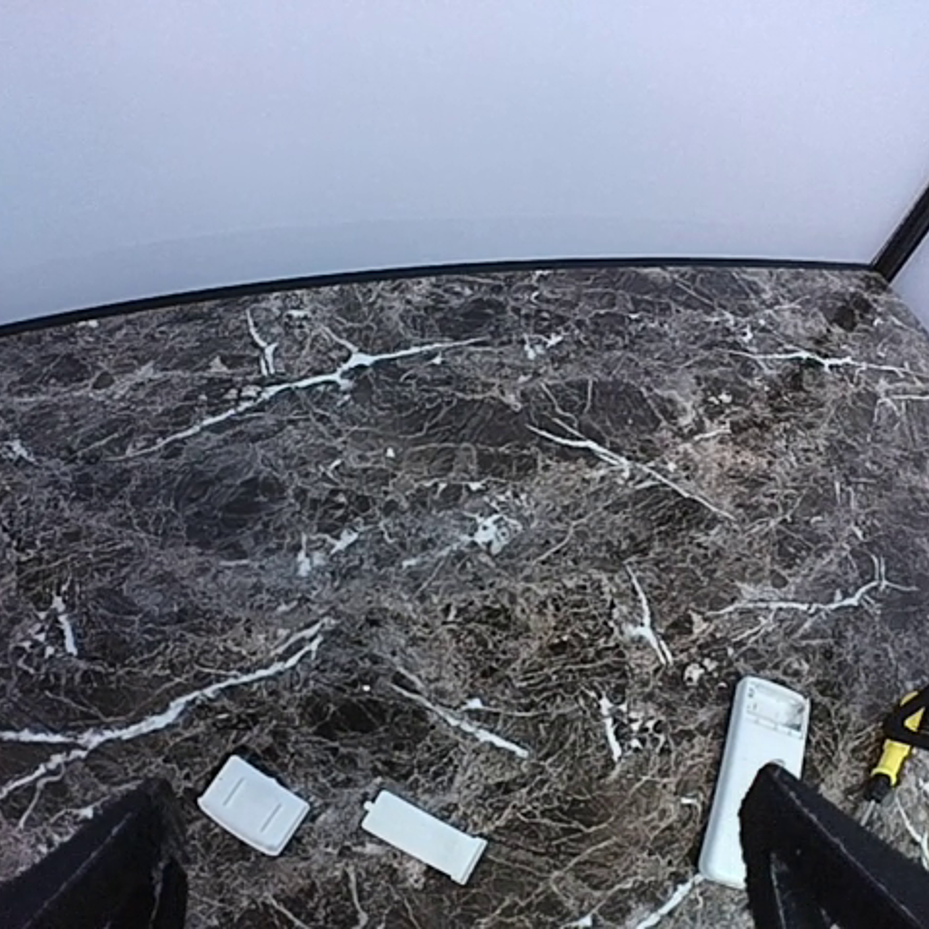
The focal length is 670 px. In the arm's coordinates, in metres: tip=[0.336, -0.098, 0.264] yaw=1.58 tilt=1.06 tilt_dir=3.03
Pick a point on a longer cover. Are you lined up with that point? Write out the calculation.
Longer cover: at (422, 837)
Spot straight below the gripper: (358, 866)
Offset right in the image ≈ 0.033 m
Offset up in the image ≈ 0.017 m
Image right, in the arm's axes = (cos(yaw), sin(yaw)) = (cos(1.58), sin(1.58)) = (-0.009, 1.000)
Image up, in the arm's axes = (-sin(yaw), cos(yaw)) = (-1.000, -0.009)
Move = offset right × image right + offset up × image up = 0.033 × (-0.009, 1.000) + 0.017 × (-1.000, -0.009) = (-0.017, 0.033) m
Target = tip + move = (0.336, -0.098) + (-0.017, 0.033) = (0.319, -0.065) m
Distance to move = √((-0.017)² + 0.033²) = 0.037 m
Lined up (within 0.02 m)? 0.037 ≥ 0.02, so no
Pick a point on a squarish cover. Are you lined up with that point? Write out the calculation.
Squarish cover: at (254, 804)
Spot straight below the gripper: (358, 866)
Offset right in the image ≈ -0.054 m
Offset up in the image ≈ 0.028 m
Image right, in the arm's axes = (cos(yaw), sin(yaw)) = (cos(1.58), sin(1.58)) = (-0.009, 1.000)
Image up, in the arm's axes = (-sin(yaw), cos(yaw)) = (-1.000, -0.009)
Move = offset right × image right + offset up × image up = -0.054 × (-0.009, 1.000) + 0.028 × (-1.000, -0.009) = (-0.028, -0.054) m
Target = tip + move = (0.336, -0.098) + (-0.028, -0.054) = (0.308, -0.152) m
Distance to move = √((-0.028)² + (-0.054)²) = 0.061 m
Lined up (within 0.02 m)? 0.061 ≥ 0.02, so no
